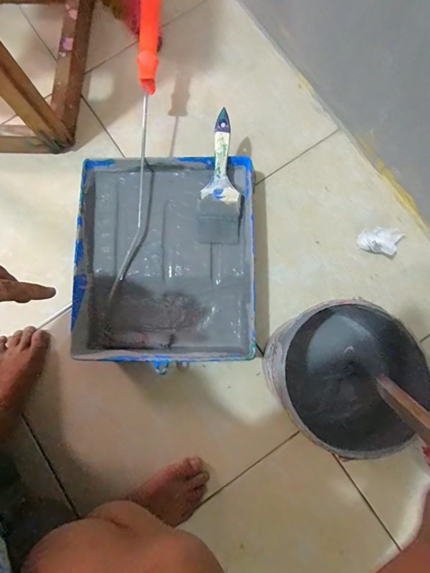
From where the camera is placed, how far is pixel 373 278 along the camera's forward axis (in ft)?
1.863

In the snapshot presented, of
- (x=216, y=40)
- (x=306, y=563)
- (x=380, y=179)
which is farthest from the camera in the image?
(x=216, y=40)

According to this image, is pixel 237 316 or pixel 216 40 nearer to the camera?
pixel 237 316

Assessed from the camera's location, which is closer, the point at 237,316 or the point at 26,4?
the point at 237,316

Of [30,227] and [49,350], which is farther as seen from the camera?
[30,227]

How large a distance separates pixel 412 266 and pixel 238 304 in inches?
12.61

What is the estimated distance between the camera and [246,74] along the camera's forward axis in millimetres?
657

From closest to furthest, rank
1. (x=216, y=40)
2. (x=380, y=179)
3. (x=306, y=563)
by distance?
1. (x=306, y=563)
2. (x=380, y=179)
3. (x=216, y=40)

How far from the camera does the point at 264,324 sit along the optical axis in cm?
56.3

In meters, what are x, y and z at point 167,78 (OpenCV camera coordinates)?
(-0.096, -0.420, 0.651)

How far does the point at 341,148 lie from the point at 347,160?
0.027 metres

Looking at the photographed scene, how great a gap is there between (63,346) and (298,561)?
0.528 meters

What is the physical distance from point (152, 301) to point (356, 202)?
41.6cm

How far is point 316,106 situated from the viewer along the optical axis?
0.652 metres

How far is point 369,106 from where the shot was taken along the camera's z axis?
0.577 metres

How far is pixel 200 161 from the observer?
55.2 cm

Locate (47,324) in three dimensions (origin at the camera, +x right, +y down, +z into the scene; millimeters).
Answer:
(-297, 68, 571)

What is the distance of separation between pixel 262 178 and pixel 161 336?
351 millimetres

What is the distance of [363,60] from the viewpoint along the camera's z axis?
21.81 inches

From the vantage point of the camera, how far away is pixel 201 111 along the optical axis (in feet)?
2.081

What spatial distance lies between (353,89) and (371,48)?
67 millimetres

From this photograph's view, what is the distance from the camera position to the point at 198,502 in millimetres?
514

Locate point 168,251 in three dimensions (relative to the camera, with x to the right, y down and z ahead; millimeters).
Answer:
(-82, -61, 561)
